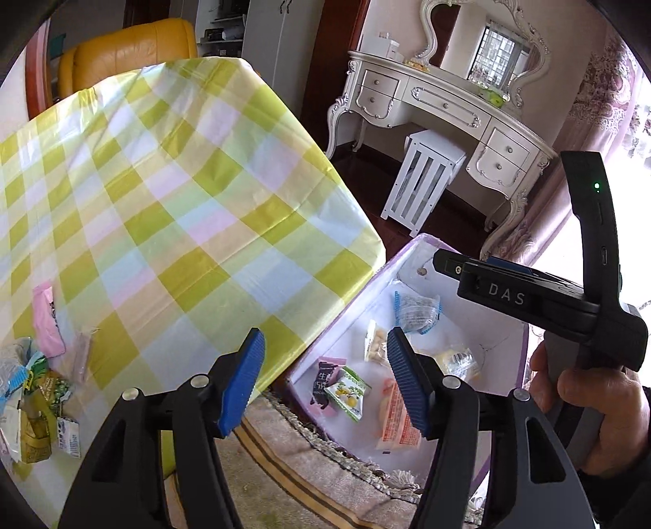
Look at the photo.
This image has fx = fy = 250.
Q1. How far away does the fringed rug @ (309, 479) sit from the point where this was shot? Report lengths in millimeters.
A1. 119 mm

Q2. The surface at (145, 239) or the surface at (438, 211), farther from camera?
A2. The surface at (438, 211)

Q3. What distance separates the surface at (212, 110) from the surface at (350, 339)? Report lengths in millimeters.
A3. 393 mm

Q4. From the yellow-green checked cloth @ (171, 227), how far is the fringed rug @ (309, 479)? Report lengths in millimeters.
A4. 278 mm

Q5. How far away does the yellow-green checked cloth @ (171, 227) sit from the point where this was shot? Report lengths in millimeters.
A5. 245 mm

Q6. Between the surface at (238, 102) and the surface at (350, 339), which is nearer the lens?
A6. The surface at (238, 102)

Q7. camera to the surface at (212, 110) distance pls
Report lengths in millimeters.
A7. 276 mm

